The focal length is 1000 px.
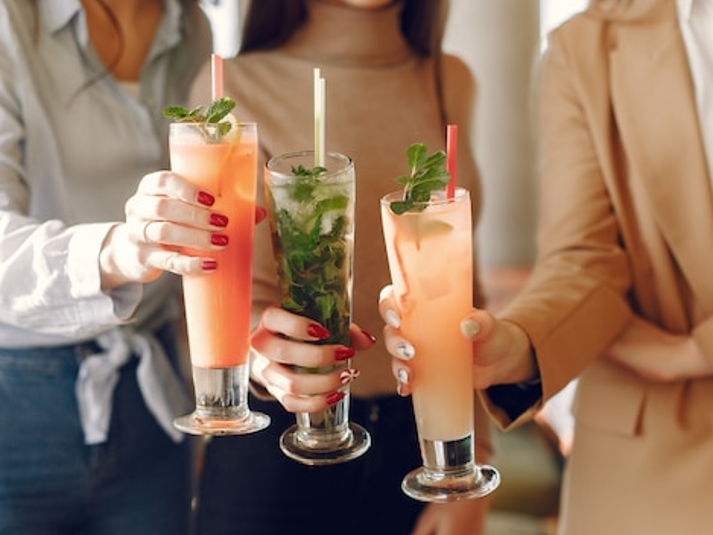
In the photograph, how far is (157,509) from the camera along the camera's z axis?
50.1 inches

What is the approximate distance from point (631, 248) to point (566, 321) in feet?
0.52

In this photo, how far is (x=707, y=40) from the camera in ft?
4.04

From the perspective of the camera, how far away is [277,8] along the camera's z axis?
1.25 metres

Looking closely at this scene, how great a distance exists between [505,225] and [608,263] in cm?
167

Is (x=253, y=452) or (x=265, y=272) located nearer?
(x=265, y=272)

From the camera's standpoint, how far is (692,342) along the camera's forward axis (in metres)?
1.19

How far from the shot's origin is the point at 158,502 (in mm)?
1276

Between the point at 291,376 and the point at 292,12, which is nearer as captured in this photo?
the point at 291,376

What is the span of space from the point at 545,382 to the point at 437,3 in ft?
1.74

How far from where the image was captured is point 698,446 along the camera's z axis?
48.4 inches

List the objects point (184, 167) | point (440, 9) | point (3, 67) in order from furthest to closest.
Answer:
point (440, 9) > point (3, 67) > point (184, 167)

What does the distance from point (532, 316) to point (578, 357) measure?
0.07m

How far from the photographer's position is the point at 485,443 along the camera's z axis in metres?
1.30

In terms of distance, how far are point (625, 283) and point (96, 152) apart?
2.14ft

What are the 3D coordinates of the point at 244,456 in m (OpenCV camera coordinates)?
(-0.14, 0.23, 1.20)

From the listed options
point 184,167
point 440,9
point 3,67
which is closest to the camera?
point 184,167

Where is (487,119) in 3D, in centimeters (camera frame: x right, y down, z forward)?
(39, -44, 298)

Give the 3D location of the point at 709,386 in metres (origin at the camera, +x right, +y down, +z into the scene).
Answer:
(0.43, 0.15, 1.23)

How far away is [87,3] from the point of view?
1176 mm

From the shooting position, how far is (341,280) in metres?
0.90

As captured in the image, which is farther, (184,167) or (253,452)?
(253,452)

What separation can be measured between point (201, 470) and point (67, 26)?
1.88 feet
